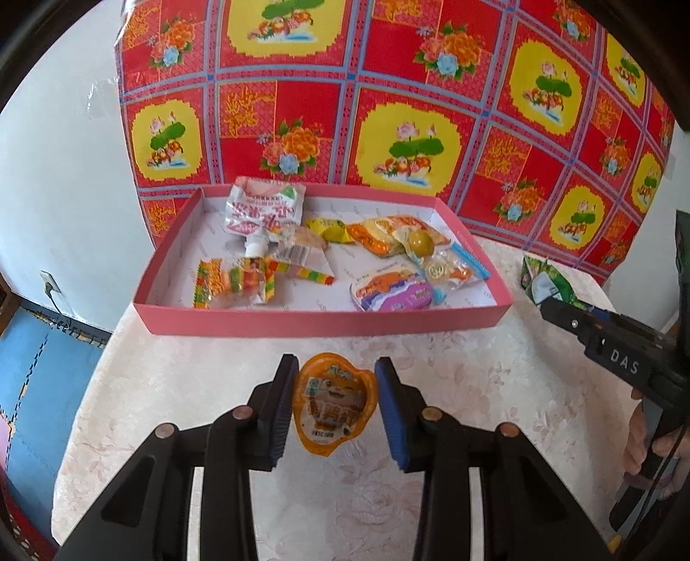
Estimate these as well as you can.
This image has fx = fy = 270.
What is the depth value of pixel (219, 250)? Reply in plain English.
Maybe 20.9 centimeters.
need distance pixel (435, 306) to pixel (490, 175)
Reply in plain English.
roughly 18.0 centimeters
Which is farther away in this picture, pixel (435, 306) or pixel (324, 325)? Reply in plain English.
The more distant is pixel (435, 306).
